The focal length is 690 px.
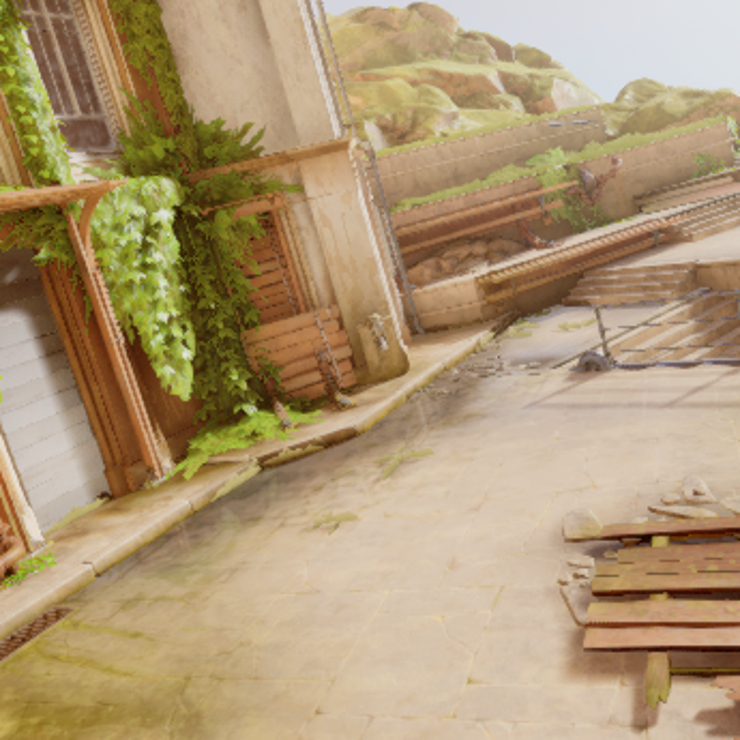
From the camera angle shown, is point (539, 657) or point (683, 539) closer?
point (539, 657)

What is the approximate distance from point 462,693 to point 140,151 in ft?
32.2

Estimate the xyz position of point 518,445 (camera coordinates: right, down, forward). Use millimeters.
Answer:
(1857, 903, 8551)

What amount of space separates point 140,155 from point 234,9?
10.5ft

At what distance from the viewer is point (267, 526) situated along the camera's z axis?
27.7 feet

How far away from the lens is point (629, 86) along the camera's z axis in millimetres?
28602

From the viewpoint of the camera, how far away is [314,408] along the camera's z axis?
40.7 ft

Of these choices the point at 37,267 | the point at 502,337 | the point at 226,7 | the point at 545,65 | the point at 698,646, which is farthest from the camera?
the point at 545,65

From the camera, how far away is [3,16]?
958cm

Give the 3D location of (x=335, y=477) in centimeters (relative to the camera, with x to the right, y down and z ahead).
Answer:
(-43, 138, 934)

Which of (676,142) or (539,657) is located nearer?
(539,657)

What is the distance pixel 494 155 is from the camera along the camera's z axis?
19.8 meters

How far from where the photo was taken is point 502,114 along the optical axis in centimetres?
2459

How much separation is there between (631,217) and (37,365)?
1606 centimetres

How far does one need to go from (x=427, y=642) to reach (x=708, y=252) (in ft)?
40.8

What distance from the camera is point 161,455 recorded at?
441 inches

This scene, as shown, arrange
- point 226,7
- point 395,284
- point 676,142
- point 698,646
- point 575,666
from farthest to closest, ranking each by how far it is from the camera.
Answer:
point 676,142 → point 395,284 → point 226,7 → point 575,666 → point 698,646

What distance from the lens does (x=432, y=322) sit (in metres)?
16.3

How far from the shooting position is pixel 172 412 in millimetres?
11889

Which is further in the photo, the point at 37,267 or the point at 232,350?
the point at 232,350

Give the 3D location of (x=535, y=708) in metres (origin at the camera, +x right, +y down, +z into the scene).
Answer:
(1.04, 2.08, 4.40)

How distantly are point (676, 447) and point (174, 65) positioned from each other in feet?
33.1

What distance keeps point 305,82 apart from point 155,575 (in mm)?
8657
